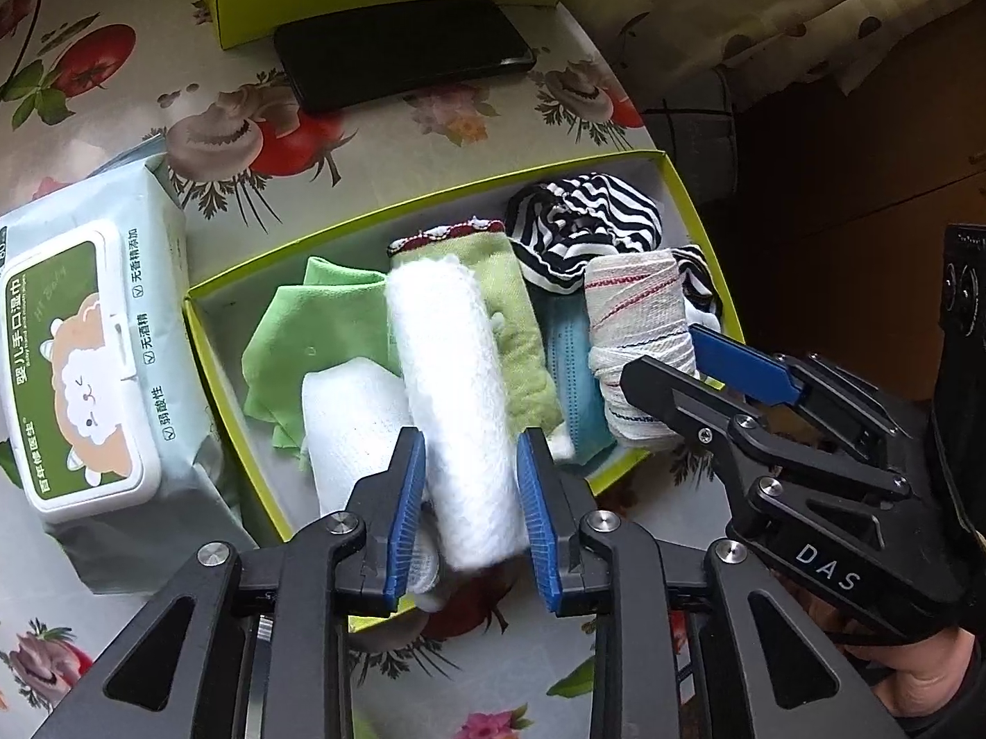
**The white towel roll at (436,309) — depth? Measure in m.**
Seen from the camera, the white towel roll at (436,309) lies at a depth of 0.136m.

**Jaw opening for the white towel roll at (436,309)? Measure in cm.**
The real-world width of the white towel roll at (436,309) is close to 2.9cm.

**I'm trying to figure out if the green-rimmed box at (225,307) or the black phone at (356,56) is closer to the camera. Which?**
Between the green-rimmed box at (225,307) and the black phone at (356,56), the one that comes first in depth is the green-rimmed box.

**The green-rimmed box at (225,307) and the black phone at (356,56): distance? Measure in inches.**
As the crow flies, the green-rimmed box at (225,307) to the black phone at (356,56) is 6.4in.

